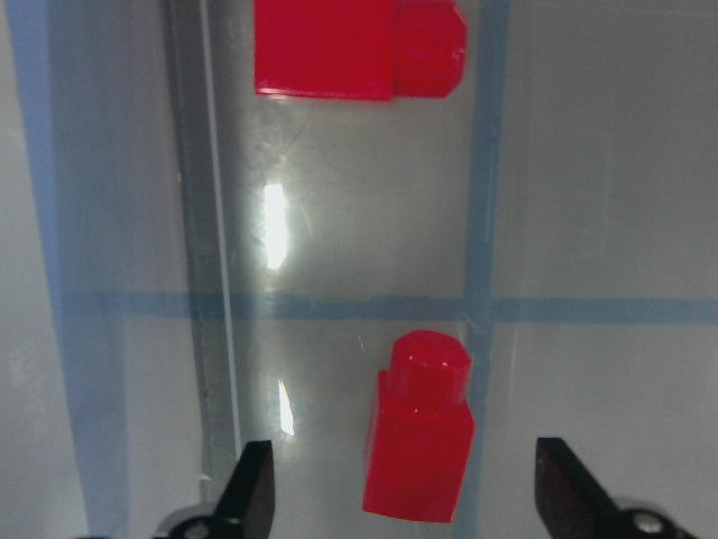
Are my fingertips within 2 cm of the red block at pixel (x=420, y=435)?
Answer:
Yes.
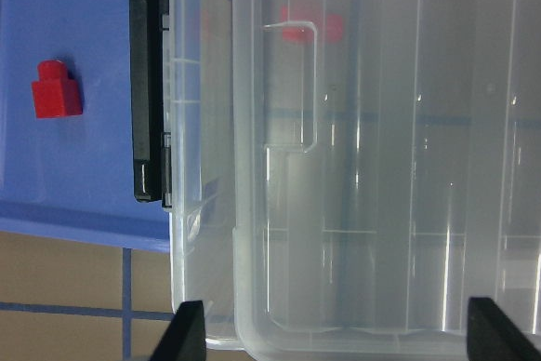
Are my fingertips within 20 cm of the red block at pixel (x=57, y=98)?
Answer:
No.
